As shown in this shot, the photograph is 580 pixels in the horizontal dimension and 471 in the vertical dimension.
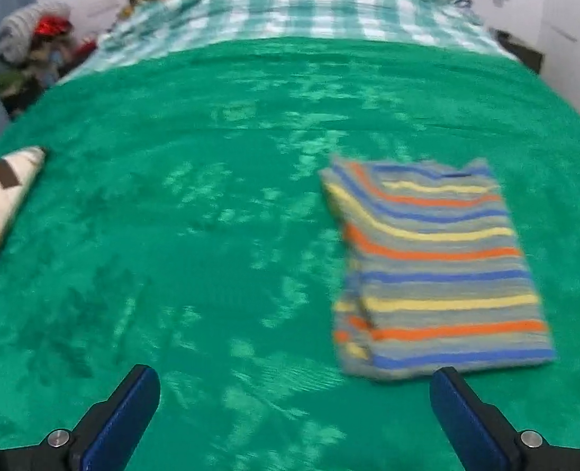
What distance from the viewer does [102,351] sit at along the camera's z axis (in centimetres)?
24.9

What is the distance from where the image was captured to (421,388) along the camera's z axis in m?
0.215

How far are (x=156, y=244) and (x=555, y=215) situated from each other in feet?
1.644

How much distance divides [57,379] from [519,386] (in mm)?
417

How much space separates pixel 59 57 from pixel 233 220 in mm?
2228

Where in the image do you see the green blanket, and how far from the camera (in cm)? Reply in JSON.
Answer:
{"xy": [191, 241], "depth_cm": 33.3}

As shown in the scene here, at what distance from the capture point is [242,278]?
296 mm

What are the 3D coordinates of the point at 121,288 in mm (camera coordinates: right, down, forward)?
(-170, 50, 296)

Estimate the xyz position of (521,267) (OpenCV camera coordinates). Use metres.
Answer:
(0.222, 0.024, 0.255)

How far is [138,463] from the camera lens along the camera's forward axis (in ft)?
0.603

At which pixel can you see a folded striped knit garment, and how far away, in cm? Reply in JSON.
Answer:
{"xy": [439, 269], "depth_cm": 27.3}

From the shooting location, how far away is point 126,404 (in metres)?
0.078

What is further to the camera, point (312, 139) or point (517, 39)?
point (517, 39)

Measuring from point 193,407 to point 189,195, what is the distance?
0.252 meters

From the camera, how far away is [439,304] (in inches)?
9.88

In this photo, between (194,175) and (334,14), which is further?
(334,14)

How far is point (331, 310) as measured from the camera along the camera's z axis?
268mm

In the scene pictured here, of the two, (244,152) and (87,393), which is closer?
(87,393)

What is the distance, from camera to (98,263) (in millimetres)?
322

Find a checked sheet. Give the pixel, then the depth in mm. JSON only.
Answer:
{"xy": [297, 3], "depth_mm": 1124}
